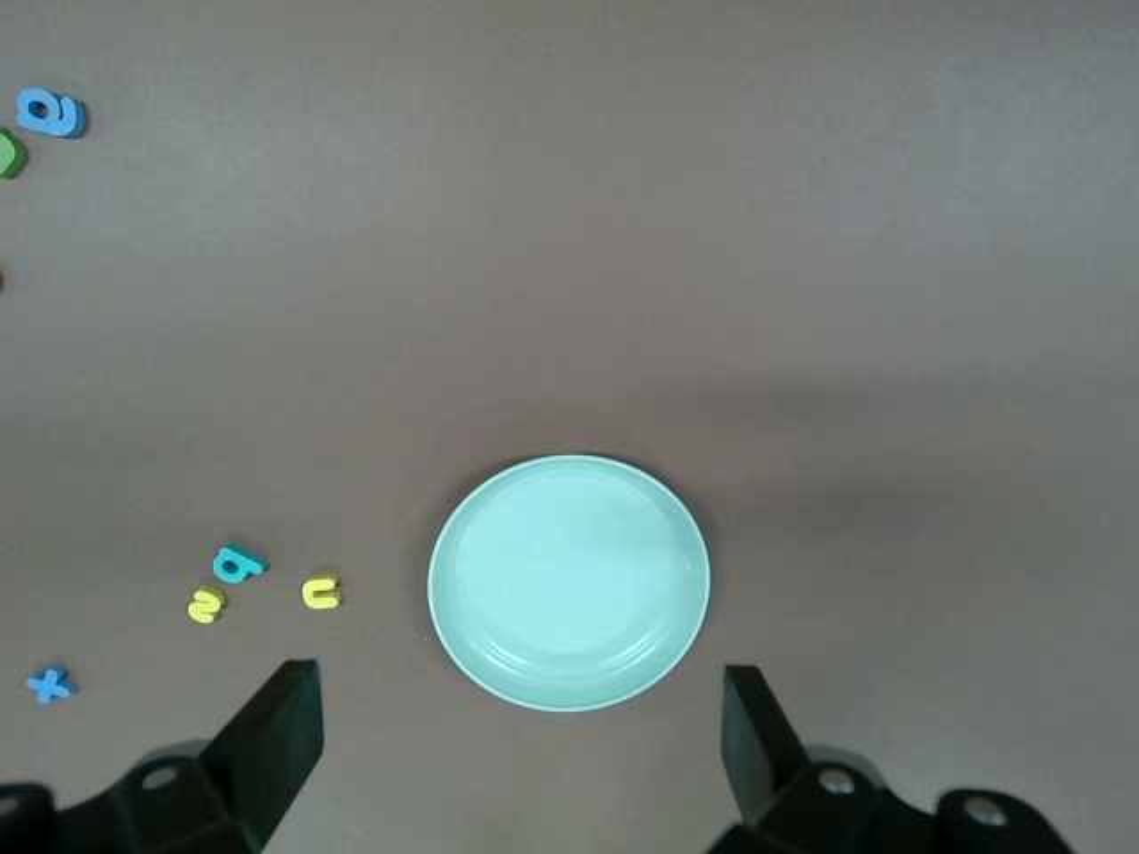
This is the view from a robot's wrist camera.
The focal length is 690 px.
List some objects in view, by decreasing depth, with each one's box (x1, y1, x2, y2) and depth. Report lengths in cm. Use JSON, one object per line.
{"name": "turquoise plate", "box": [429, 455, 710, 712], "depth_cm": 50.5}
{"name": "blue plus sign", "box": [27, 665, 77, 705], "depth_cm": 50.3}
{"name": "yellow letter", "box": [303, 575, 342, 610], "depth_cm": 50.2}
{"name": "yellow letter", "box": [189, 587, 226, 624], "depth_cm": 49.5}

